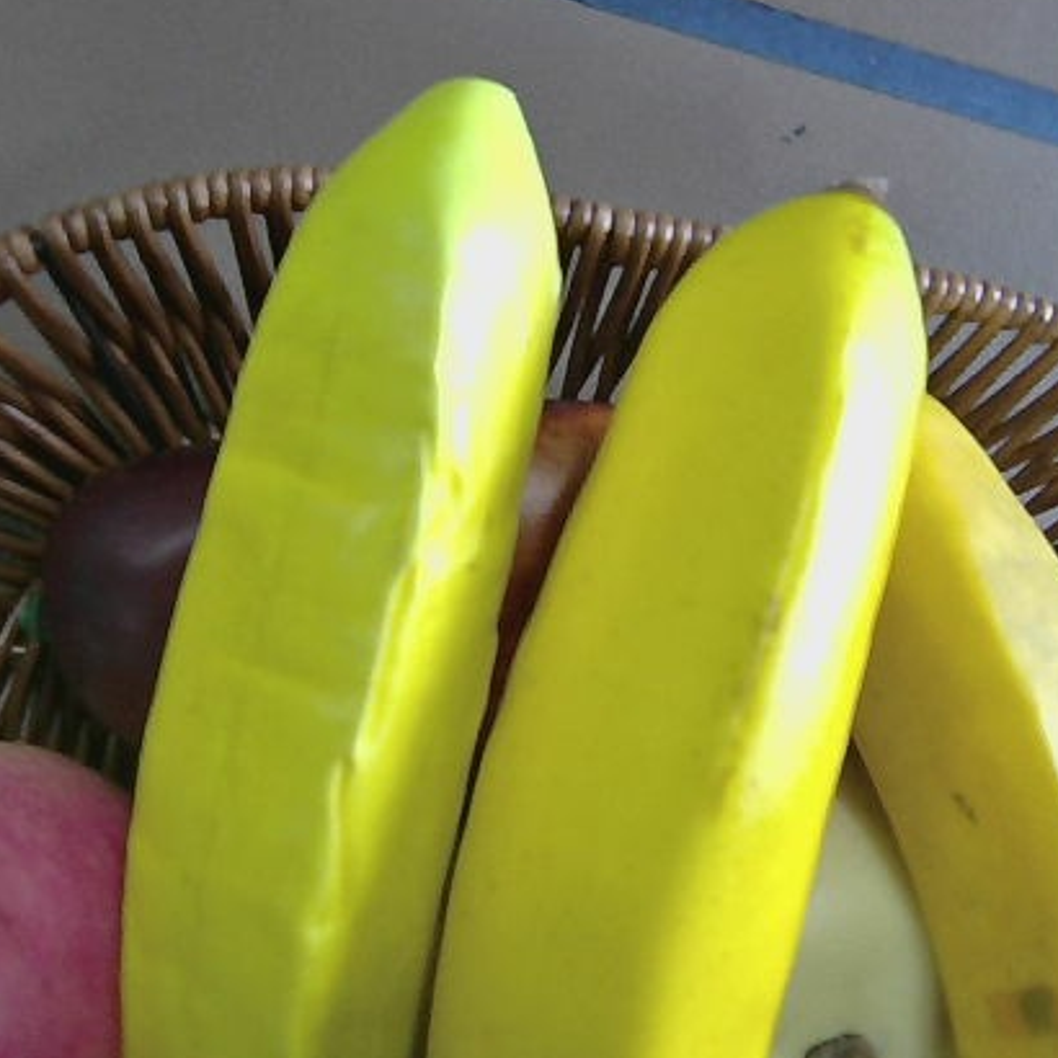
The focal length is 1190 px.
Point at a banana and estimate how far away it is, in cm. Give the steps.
Location: (667, 744)
Opposite edges: (521, 641), (846, 723)
Size in the image = √((846 − 521)² + (723 − 641)²) = 335 px
Actual size ≈ 3.7 cm
Depth = focal length × actual size ÷ size in the image = 1190 × 3.7 ÷ 335 = 13.1 cm
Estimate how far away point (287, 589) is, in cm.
13.3
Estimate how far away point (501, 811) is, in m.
0.13
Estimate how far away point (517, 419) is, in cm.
13.9
